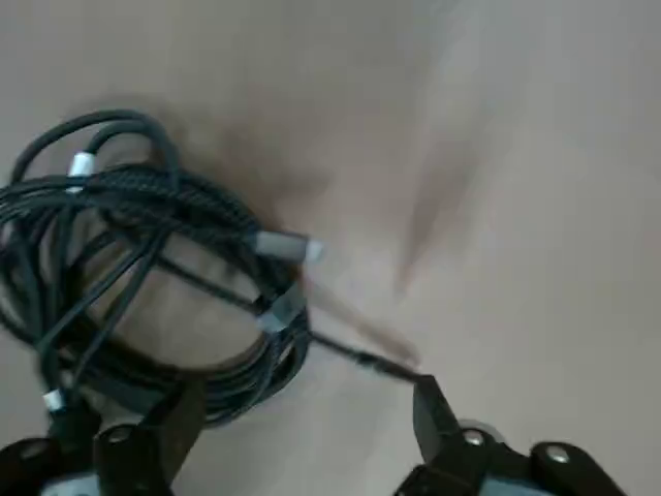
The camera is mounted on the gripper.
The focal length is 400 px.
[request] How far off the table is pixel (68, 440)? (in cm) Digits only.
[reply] 2.9
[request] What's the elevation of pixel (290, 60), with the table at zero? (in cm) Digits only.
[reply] 0.0
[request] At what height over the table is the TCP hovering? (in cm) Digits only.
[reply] 4.8
